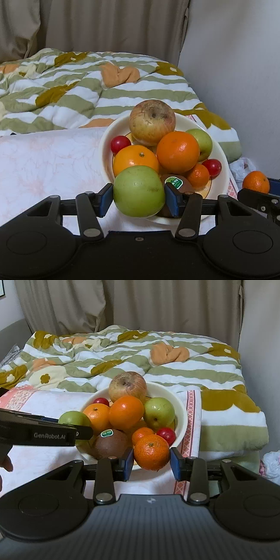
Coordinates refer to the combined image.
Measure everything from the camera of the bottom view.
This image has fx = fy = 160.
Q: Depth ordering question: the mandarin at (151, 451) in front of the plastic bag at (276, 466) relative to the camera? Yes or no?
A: yes
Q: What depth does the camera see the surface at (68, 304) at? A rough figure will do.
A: 1062 millimeters
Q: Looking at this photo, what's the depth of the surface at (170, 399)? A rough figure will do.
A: 303 millimeters
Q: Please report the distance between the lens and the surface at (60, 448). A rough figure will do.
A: 281 millimeters
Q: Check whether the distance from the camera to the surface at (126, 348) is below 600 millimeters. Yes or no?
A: no
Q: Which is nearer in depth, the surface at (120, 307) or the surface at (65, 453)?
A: the surface at (65, 453)
